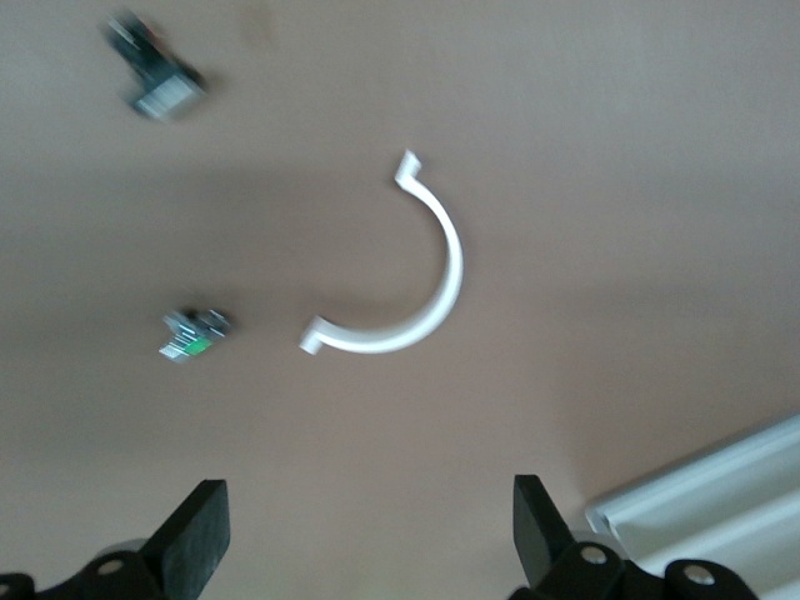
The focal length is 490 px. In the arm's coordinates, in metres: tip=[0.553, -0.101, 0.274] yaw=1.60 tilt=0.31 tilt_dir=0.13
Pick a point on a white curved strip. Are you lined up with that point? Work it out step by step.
White curved strip: at (390, 338)
Going straight down, the gripper lands at: (380, 253)
Error right in the image ≈ 0.007 m
Error up in the image ≈ -0.077 m
Image right, in the arm's axes = (cos(yaw), sin(yaw)) = (cos(1.60), sin(1.60)) = (-0.029, 1.000)
Image up, in the arm's axes = (-sin(yaw), cos(yaw)) = (-1.000, -0.029)
Move = error right × image right + error up × image up = 0.007 × (-0.029, 1.000) + (-0.077) × (-1.000, -0.029) = (0.077, 0.009) m
Goal = tip + move = (0.553, -0.101) + (0.077, 0.009) = (0.630, -0.092) m
Length of the move = √(0.077² + 0.009²) = 0.078 m
Lined up (within 0.02 m)? 0.078 ≥ 0.02, so no
